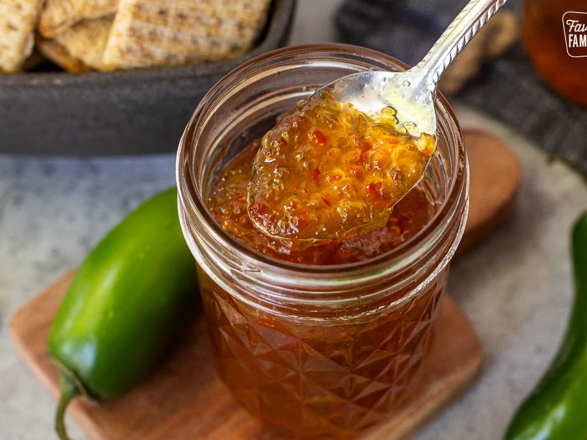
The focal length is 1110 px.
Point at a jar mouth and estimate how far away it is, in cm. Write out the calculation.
Location: (321, 271)
Edge pixels: (176, 161), (466, 202)
Span in pixels = √((466 - 176)² + (202 - 161)²) = 293 px
Actual span ≈ 7.0 cm
Distance = focal length × actual span / span in pixels = 1110 × 7.0 / 293 = 26.5 cm
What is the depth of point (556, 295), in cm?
37.9
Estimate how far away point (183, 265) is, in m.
0.327
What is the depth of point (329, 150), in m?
0.280
